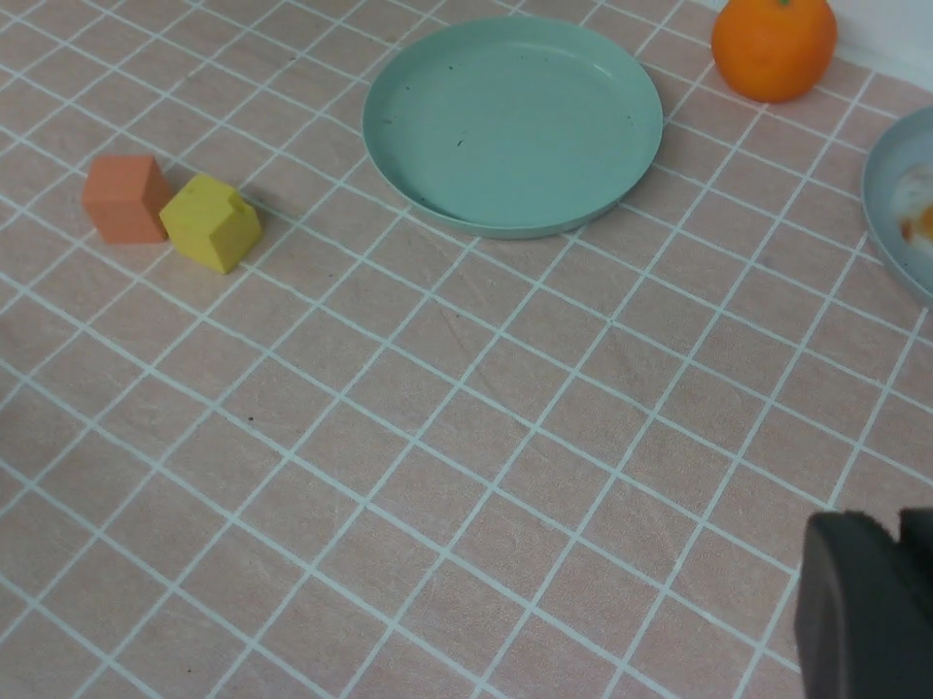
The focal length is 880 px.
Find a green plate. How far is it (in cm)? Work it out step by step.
Pixel: (514, 115)
Edges: (363, 127), (662, 127)
Size in pixels = 662 − 363 = 299 px
Actual size ≈ 19.0 cm
Depth = focal length × actual size / size in pixels = 880 × 19.0 / 299 = 55.9 cm
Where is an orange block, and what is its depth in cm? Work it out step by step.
Pixel: (125, 197)
Edges: (127, 155), (127, 243)
Size in pixels = 243 − 155 = 88 px
Actual size ≈ 5.0 cm
Depth = focal length × actual size / size in pixels = 880 × 5.0 / 88 = 50.0 cm
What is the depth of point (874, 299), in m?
0.504
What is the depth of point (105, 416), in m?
0.464
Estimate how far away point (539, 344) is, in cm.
48.8
